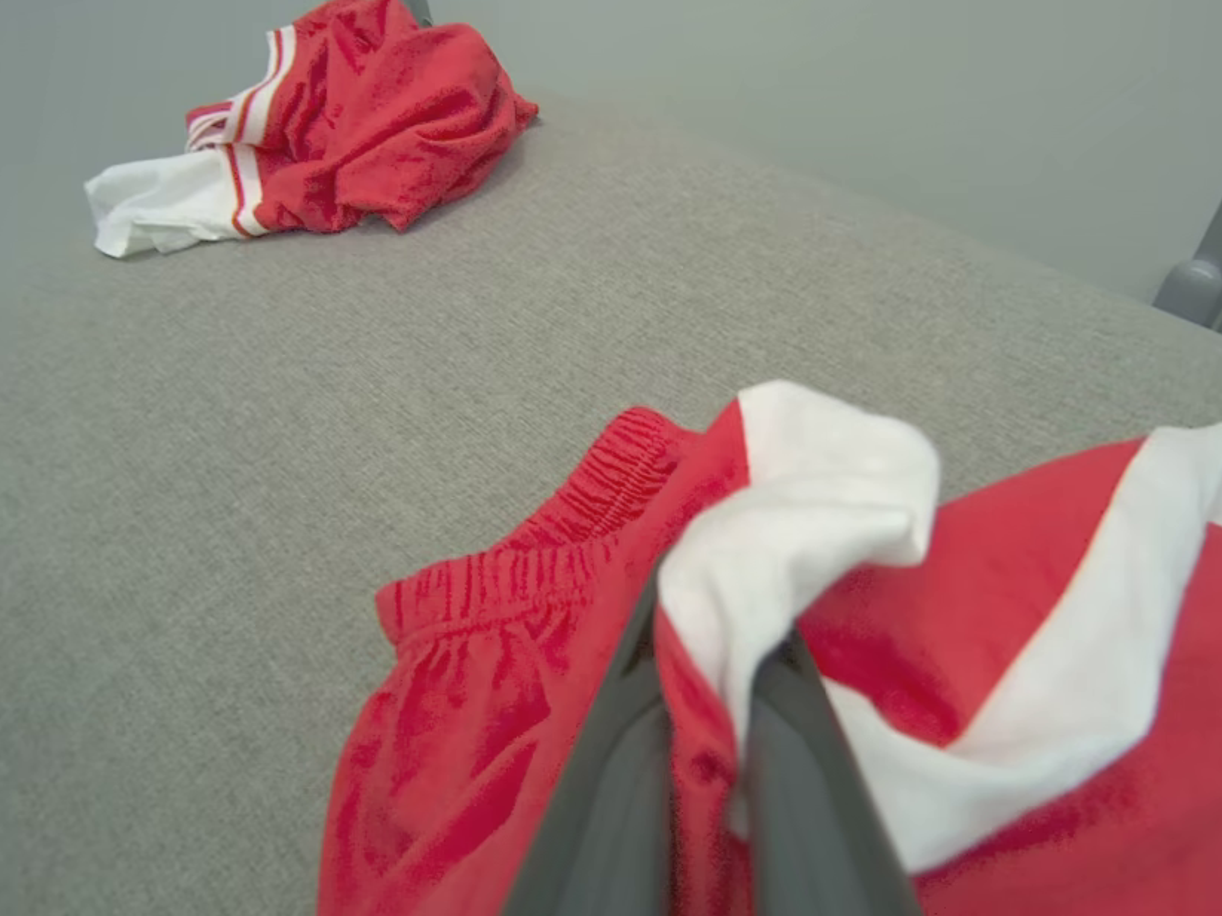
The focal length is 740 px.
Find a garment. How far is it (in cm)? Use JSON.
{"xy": [376, 125], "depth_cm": 34.2}
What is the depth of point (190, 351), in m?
0.305
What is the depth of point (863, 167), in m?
0.684
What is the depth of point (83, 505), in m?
0.256
